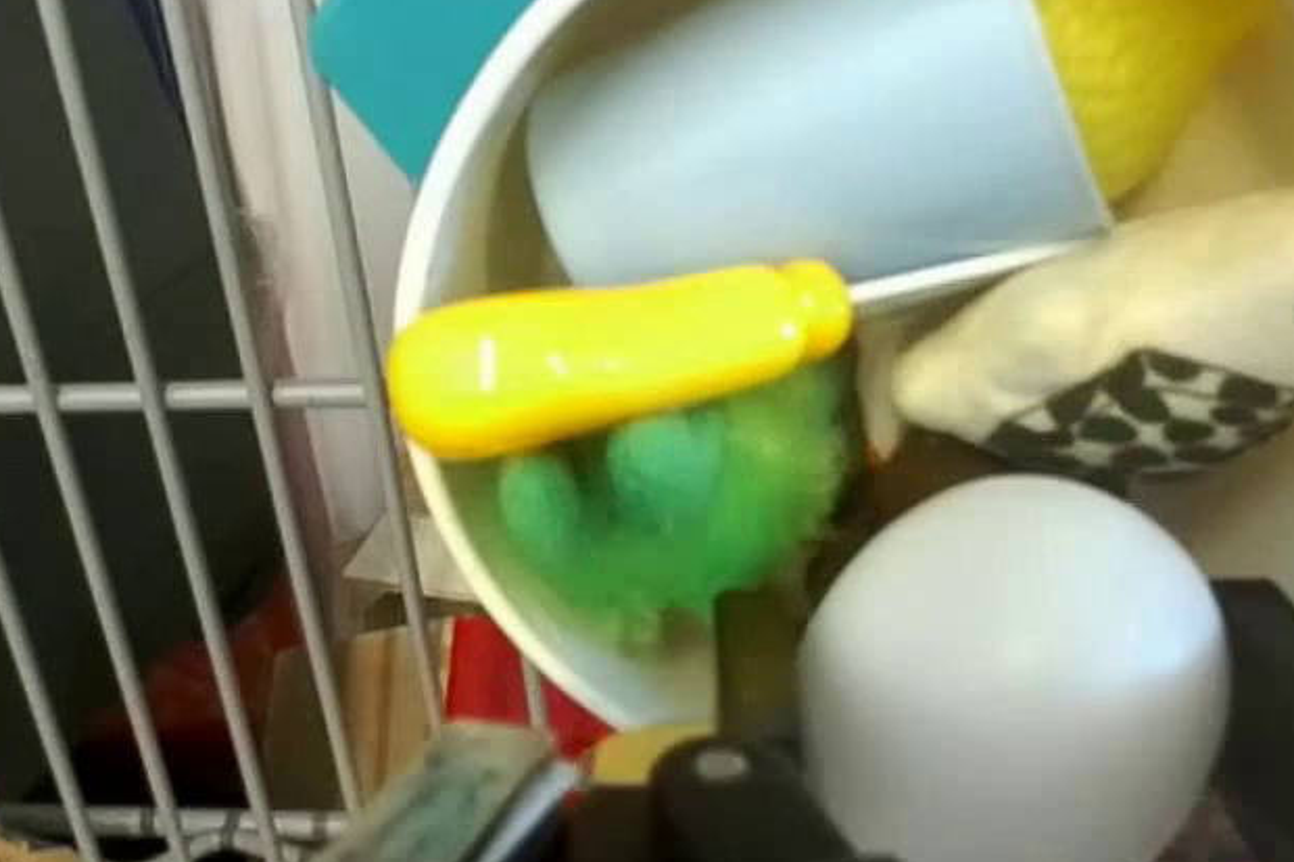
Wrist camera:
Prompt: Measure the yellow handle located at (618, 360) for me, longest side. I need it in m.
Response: ~0.055 m

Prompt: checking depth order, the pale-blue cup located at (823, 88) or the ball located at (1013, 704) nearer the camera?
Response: the ball

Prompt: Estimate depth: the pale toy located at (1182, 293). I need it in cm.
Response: ~17.6 cm

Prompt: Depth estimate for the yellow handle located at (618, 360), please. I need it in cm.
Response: ~17.3 cm

